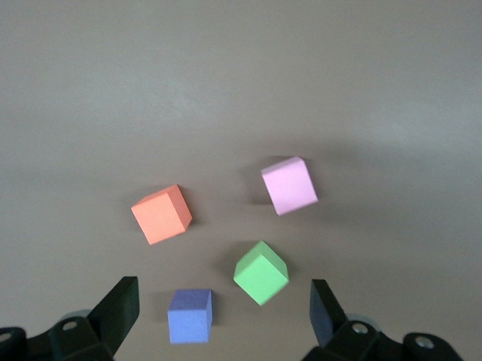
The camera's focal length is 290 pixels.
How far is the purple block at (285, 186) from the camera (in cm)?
40.2
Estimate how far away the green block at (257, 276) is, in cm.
46.5
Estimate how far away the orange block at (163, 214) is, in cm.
42.6
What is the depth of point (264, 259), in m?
0.439
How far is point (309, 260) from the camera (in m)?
0.499
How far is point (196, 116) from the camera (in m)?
0.455
